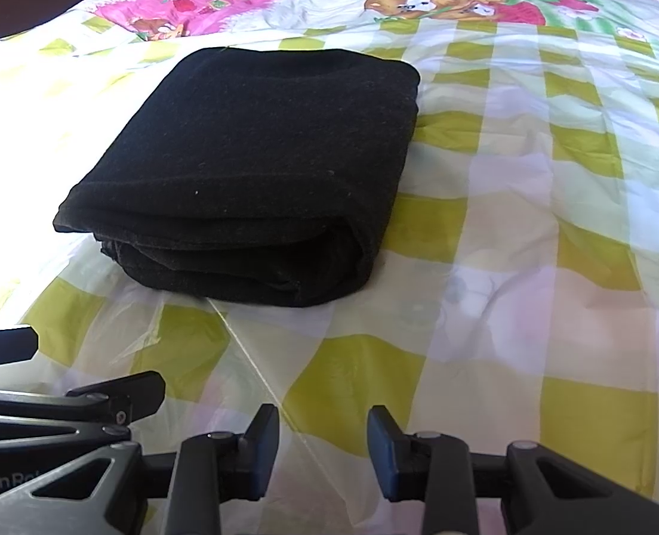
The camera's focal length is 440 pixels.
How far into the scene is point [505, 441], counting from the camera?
0.158 meters.
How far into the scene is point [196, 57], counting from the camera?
0.345 meters.
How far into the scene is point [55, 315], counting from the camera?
0.262 meters.
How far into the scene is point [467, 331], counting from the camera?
0.196 meters.
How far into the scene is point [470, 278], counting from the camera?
0.217 meters.
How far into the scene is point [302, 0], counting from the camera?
0.826 meters.
